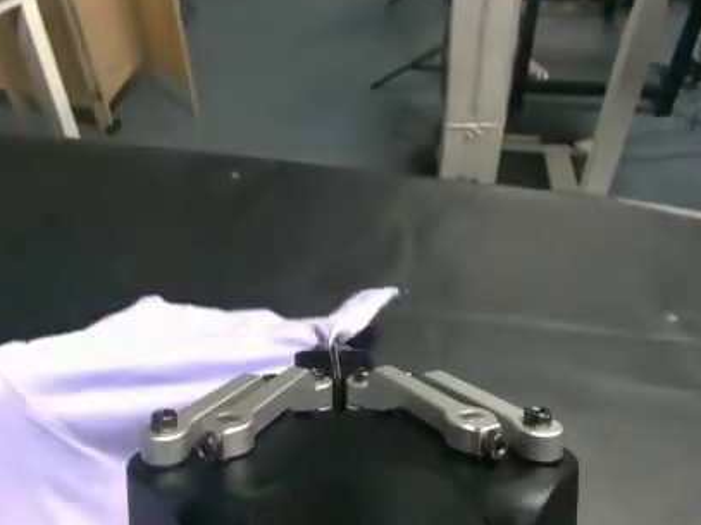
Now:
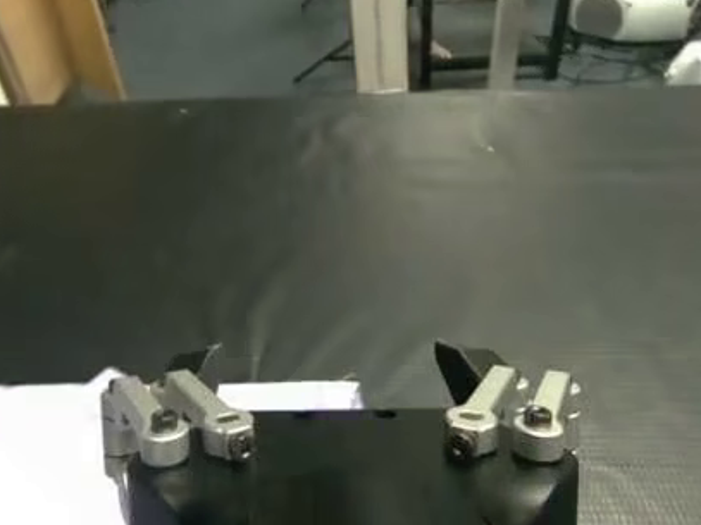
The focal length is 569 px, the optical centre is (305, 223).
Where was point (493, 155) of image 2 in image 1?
[678, 331]
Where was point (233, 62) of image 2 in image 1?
[310, 59]
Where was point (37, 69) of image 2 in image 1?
[108, 49]
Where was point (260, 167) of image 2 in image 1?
[324, 293]
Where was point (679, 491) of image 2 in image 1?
out of view
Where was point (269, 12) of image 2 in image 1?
[355, 8]
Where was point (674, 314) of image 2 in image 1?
out of view
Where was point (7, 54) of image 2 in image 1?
[81, 32]
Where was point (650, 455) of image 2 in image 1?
out of view
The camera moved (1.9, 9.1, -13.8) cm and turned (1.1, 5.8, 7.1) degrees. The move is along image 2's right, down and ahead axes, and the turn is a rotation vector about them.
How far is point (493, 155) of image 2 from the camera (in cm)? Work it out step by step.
In image 1: (678, 331)
Lens distortion: small
Without the rotation = (678, 331) rotated by (-1.1, -5.8, -7.1) degrees = (612, 295)
Disparity in y = 295 − 155 = 140 px
Pixels from centre = 295 − 223 = 72 px
Depth = (focal length × move down − pixels from centre × move ahead) ÷ disparity = (569 × 9.1 − 72 × (-13.8)) ÷ 140 = (5177.9 − (-993.6)) ÷ 140 = 6171.5 ÷ 140 = 44.1 cm
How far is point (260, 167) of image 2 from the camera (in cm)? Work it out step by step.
In image 1: (324, 293)
Lens distortion: small
Without the rotation = (324, 293) rotated by (-1.1, -5.8, -7.1) degrees = (276, 305)
Disparity in y = 305 − 167 = 138 px
Pixels from centre = 305 − 223 = 82 px
Depth = (focal length × move down − pixels from centre × move ahead) ÷ disparity = (569 × 9.1 − 82 × (-13.8)) ÷ 138 = (5177.9 − (-1131.6)) ÷ 138 = 6309.5 ÷ 138 = 45.7 cm
